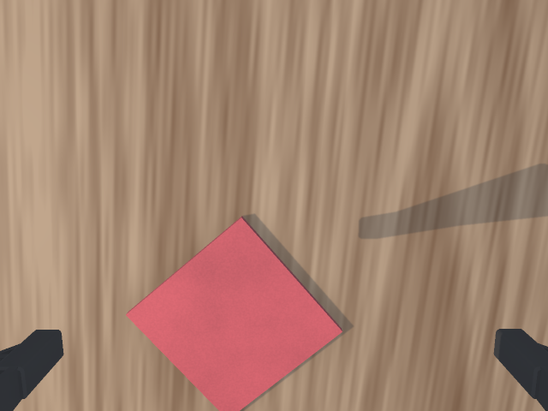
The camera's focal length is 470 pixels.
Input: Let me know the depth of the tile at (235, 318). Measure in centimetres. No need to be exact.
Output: 17 cm
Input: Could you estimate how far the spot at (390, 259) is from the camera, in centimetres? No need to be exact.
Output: 17 cm
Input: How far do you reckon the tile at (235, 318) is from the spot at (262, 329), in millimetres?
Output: 11 mm
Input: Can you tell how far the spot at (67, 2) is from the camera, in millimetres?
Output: 151 mm
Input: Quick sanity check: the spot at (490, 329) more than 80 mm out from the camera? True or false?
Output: true
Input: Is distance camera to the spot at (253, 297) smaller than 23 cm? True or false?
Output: true
